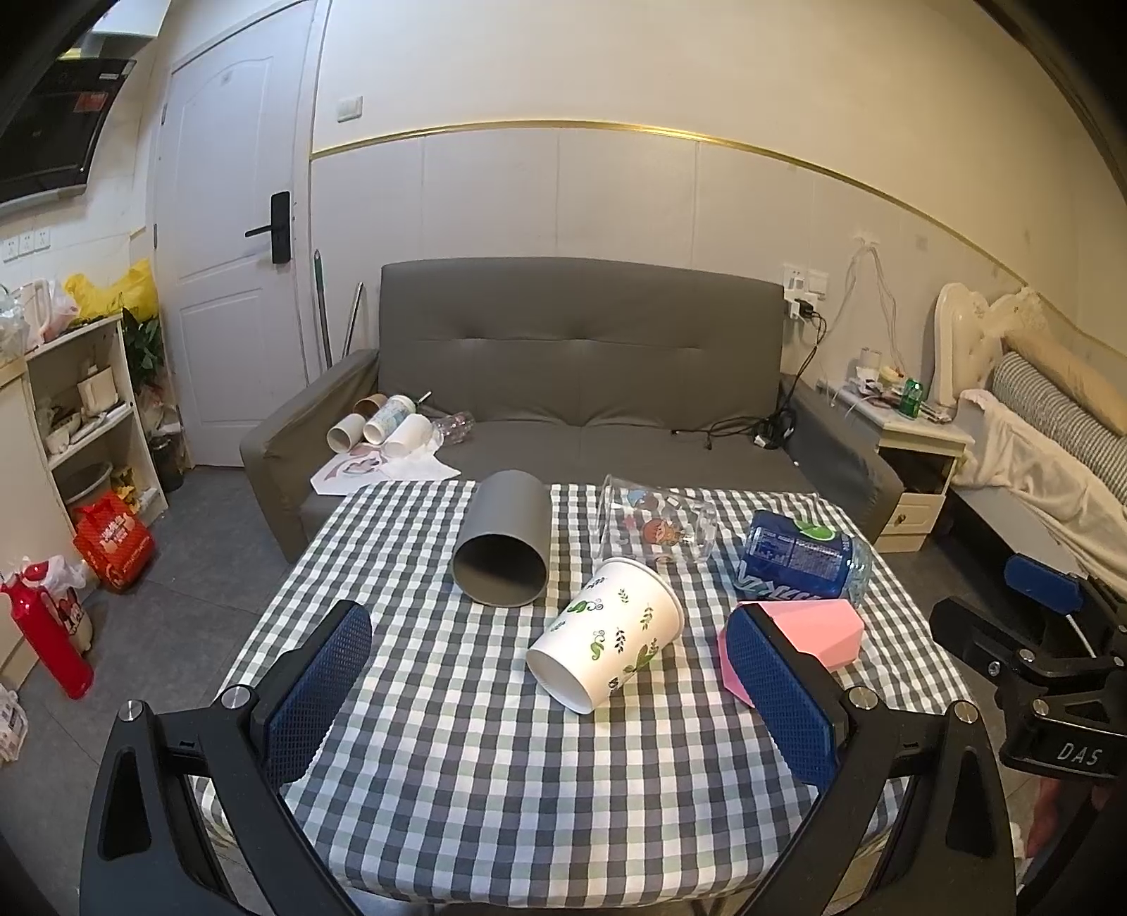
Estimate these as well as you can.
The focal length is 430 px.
Question: If I want to set a napkin beside the blue plastic bottle at x=792, y=561 on the side away from the grey cup at x=499, y=564, which side of the blue plastic bottle at x=792, y=561 is that in the image, right or left?
Answer: right

Question: If the blue plastic bottle at x=792, y=561 is tapped gently on its right side as the camera sees it, so it shifts a bit, are the grey cup at x=499, y=564 and the blue plastic bottle at x=792, y=561 closer together or further apart afterwards?
Answer: closer together

Question: Imagine walking toward the camera from a point far beyond both objects along its line of sight. Which would you reach first, the white paper cup at x=627, y=611 or the grey cup at x=499, y=564?
Answer: the grey cup

Question: Suppose a laser rangefinder on the camera measures both. Which reflection returns later, the grey cup at x=499, y=564 or the white paper cup at x=627, y=611?
Answer: the grey cup

